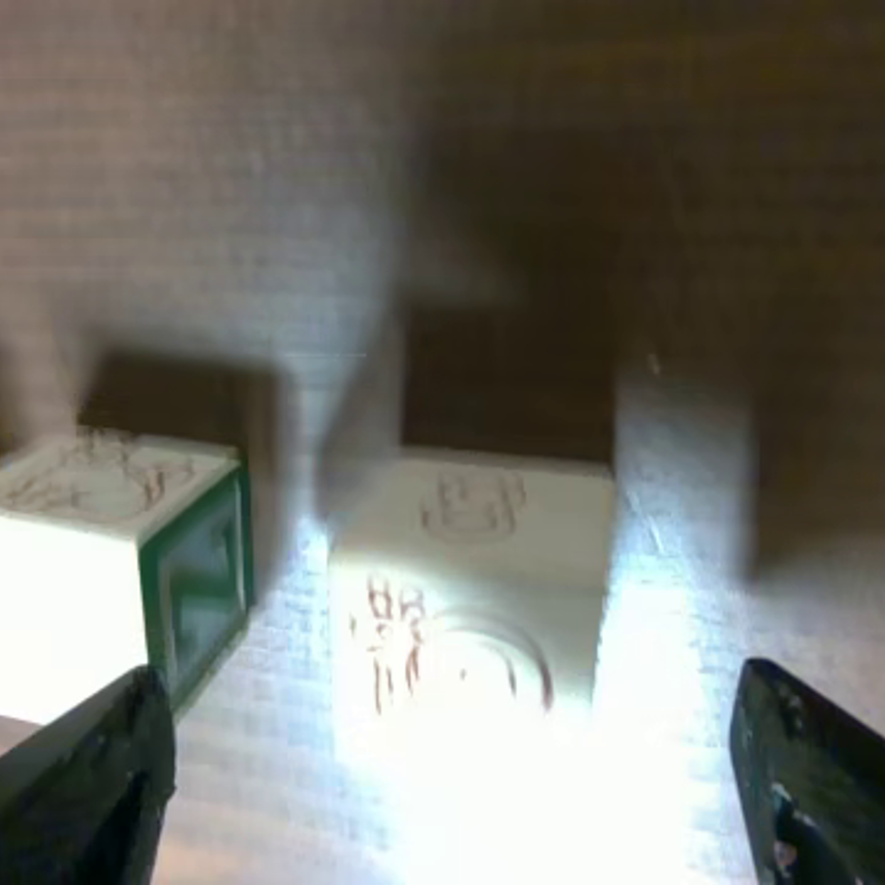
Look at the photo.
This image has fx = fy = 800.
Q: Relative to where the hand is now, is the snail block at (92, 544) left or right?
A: left
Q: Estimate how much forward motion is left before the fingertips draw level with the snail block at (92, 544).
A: 6mm
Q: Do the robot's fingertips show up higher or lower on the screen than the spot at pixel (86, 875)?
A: higher
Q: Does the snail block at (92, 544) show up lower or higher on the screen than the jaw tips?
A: higher
